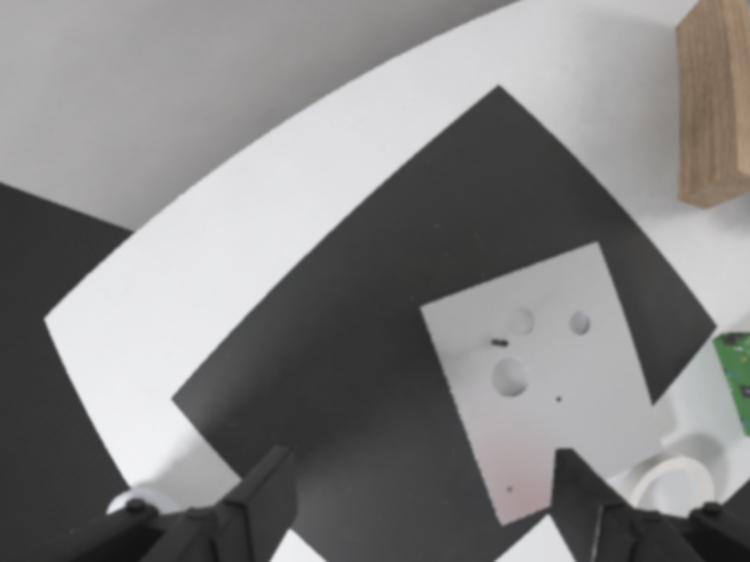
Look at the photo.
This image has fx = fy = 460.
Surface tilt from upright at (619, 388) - 90 degrees
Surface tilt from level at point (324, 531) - 0 degrees
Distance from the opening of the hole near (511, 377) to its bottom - 13 mm
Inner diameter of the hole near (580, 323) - 18 mm
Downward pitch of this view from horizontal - 82 degrees
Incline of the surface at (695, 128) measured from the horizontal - 90 degrees
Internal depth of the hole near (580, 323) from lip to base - 10 mm
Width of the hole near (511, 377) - 30 mm
